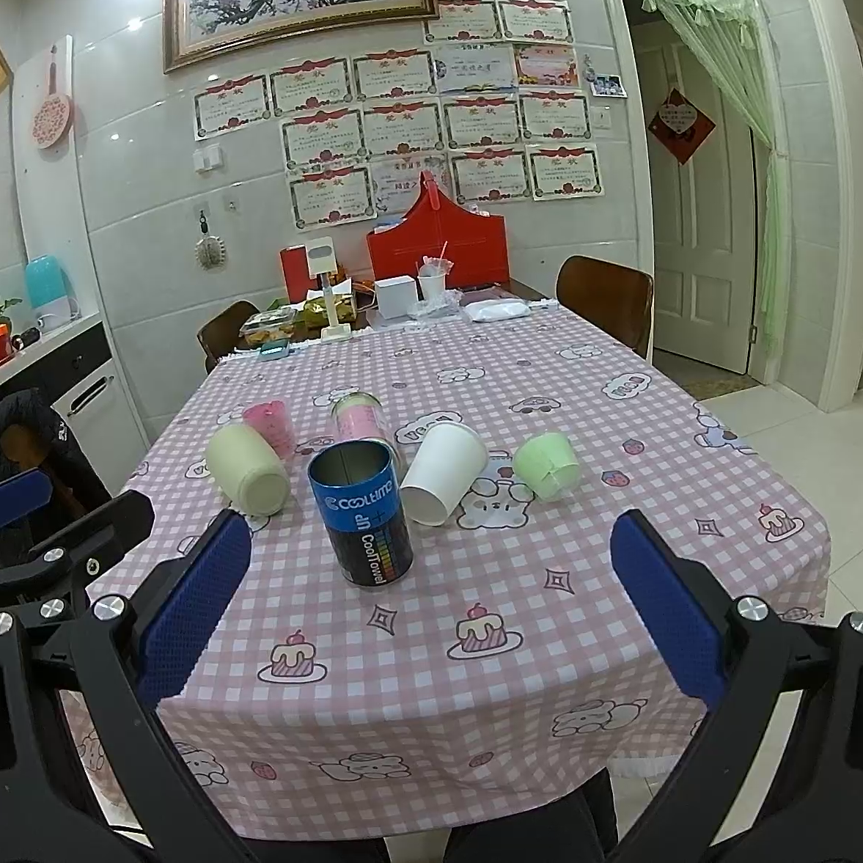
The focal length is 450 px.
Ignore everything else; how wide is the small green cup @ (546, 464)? About 2.2 inches
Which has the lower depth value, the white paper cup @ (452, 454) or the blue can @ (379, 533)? The blue can
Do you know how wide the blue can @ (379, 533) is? About 2.4 inches
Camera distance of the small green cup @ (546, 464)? About 16.1 inches
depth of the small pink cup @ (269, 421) About 21.6 inches
